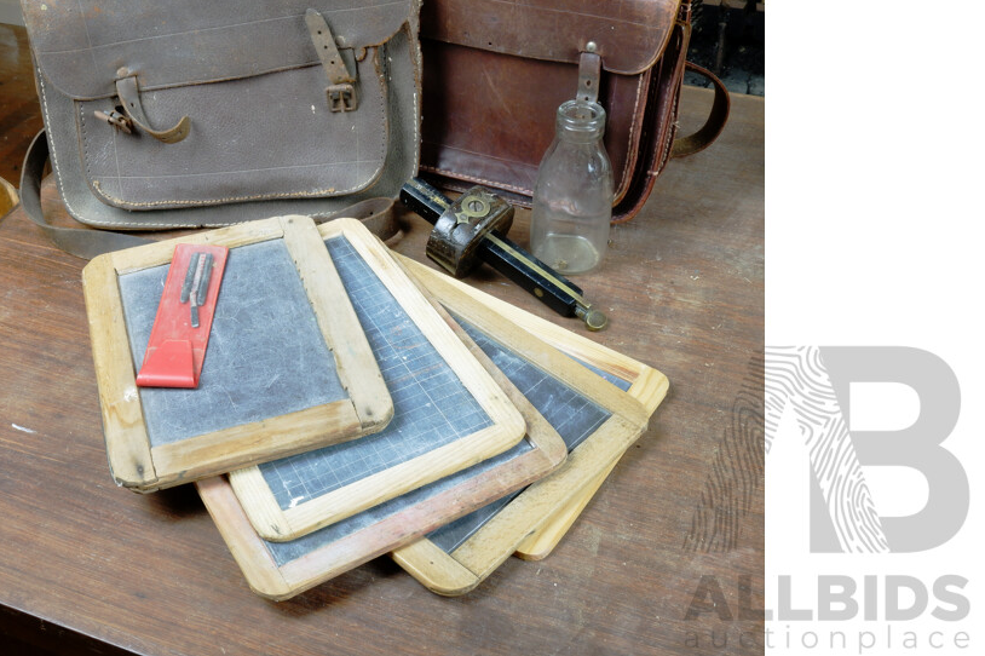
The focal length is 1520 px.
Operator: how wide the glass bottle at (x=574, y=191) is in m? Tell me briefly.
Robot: 0.07m wide.
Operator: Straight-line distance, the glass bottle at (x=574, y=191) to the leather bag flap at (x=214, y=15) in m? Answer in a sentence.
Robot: The distance is about 0.35m.
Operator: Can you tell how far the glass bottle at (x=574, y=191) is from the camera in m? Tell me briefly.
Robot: Looks like 1.31m.
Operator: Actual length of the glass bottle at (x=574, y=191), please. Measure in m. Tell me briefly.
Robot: Estimated 0.15m.
